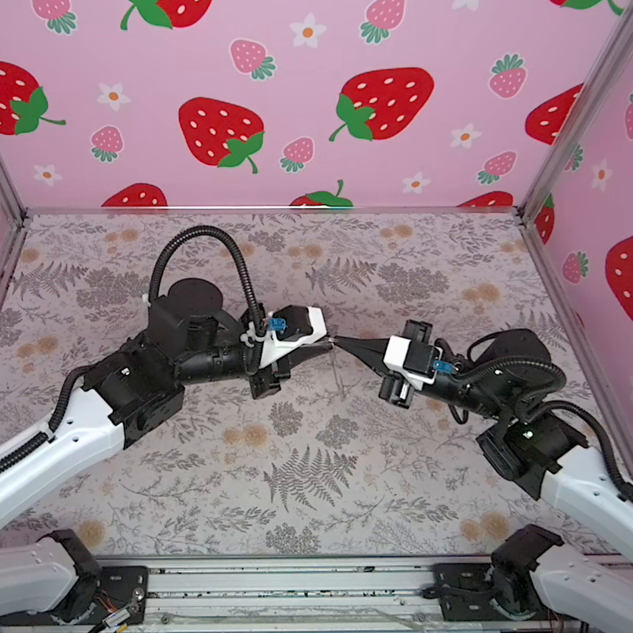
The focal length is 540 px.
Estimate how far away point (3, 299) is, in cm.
109.6
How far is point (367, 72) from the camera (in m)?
1.026
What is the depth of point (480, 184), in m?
1.234
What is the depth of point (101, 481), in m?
0.861
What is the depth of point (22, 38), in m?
0.955
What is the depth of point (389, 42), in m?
0.972
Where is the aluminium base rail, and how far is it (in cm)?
(341, 614), 74.6 cm
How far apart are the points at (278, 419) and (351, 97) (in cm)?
62.6
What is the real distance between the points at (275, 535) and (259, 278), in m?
0.489
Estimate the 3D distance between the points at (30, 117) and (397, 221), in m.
0.821
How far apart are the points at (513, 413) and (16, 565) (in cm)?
54.2
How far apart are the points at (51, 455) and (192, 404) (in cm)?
48.4
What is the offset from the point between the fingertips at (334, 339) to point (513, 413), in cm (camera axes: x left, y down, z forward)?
-17.1, 6.4, -9.4
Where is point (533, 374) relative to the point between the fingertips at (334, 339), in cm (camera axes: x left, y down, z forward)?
-17.8, 1.8, -12.2
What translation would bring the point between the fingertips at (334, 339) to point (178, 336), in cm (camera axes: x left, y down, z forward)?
17.5, -2.1, -13.0
